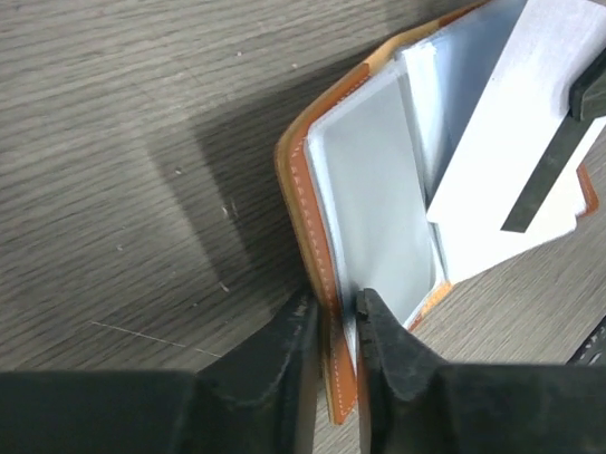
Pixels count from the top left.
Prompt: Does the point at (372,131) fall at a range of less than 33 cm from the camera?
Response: yep

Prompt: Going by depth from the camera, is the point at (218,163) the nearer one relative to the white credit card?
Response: yep

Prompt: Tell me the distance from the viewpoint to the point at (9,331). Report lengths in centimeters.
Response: 11.1

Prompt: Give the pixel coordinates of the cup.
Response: not in view

